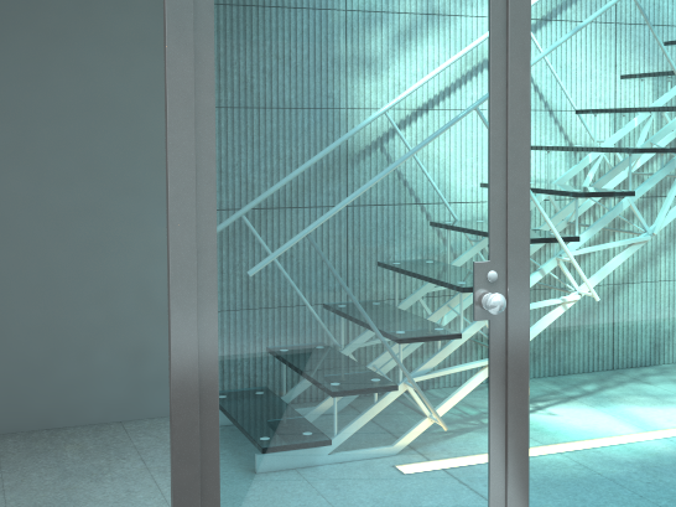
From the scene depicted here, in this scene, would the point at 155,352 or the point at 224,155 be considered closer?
the point at 224,155

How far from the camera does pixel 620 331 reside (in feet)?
9.09

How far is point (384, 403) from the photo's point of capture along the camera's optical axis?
2.58m

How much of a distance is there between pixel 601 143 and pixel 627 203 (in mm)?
174

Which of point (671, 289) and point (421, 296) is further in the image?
point (671, 289)

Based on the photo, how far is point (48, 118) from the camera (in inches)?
165

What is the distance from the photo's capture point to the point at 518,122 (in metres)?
2.61

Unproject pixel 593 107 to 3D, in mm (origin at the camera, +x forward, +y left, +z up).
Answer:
(2680, -637, 364)

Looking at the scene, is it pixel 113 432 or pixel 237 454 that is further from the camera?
pixel 113 432

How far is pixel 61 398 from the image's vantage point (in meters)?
4.32

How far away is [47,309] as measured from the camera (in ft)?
14.0

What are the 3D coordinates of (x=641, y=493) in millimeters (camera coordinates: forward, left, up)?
(2841, -794, -629)

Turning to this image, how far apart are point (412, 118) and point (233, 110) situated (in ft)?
1.38

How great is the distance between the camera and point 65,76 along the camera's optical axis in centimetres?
420

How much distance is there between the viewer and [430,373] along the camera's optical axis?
2.61 metres

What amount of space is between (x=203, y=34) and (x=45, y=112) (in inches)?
78.6

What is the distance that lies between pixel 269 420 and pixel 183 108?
71 centimetres

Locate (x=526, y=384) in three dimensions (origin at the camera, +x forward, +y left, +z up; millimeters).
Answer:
(2689, -465, -323)

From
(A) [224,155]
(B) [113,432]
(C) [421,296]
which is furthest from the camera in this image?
(B) [113,432]

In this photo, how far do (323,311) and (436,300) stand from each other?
0.28 m

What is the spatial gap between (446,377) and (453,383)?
3 centimetres

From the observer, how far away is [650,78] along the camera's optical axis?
8.94ft

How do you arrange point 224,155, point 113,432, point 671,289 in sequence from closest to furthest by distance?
point 224,155
point 671,289
point 113,432
